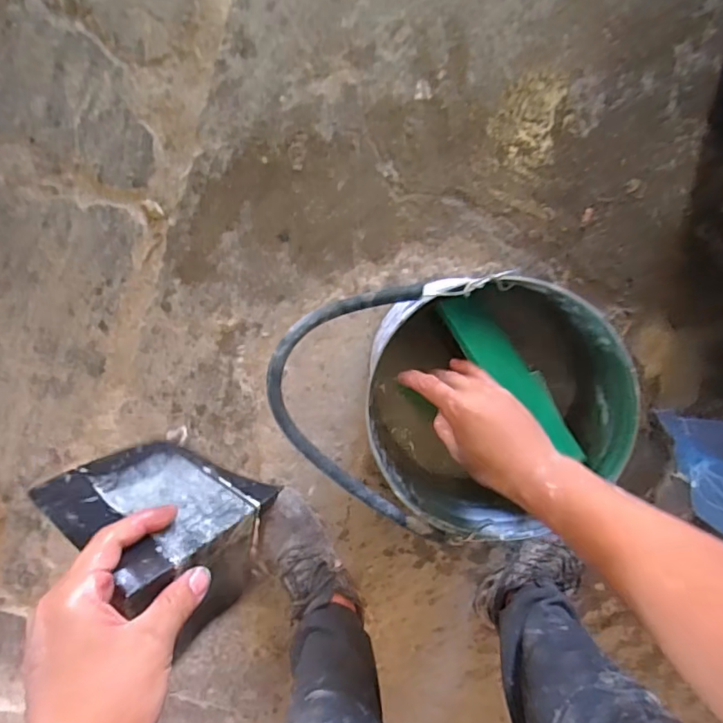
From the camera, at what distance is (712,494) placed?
0.737 meters

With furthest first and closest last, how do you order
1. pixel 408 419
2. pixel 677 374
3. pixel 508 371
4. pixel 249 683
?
pixel 249 683 → pixel 677 374 → pixel 408 419 → pixel 508 371

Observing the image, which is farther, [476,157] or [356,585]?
[356,585]

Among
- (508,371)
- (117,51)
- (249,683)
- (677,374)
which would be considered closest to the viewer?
(508,371)

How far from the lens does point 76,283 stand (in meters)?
0.879

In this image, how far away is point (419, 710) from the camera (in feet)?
3.476

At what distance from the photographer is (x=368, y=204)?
0.845 metres

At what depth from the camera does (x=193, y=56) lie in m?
0.824

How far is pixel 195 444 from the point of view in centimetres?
91.4

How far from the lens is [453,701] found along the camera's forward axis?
1.030 meters

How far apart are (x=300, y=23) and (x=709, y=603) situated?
2.820 feet

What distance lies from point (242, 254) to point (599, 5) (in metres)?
0.644

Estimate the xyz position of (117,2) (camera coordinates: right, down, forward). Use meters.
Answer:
(-0.364, -0.537, 0.808)

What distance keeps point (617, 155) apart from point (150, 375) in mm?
822

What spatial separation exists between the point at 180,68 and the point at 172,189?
18.1cm

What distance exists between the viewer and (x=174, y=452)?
0.436 meters

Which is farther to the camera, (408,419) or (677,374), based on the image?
(677,374)

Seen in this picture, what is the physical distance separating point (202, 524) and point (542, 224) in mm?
691

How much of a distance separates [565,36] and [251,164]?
0.503 m

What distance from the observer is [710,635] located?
312mm

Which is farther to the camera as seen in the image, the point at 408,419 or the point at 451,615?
the point at 451,615

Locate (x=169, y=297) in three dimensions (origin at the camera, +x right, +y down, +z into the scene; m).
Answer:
(-0.312, -0.104, 0.878)

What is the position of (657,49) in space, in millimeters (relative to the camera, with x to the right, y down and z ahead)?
(438, -462, 800)
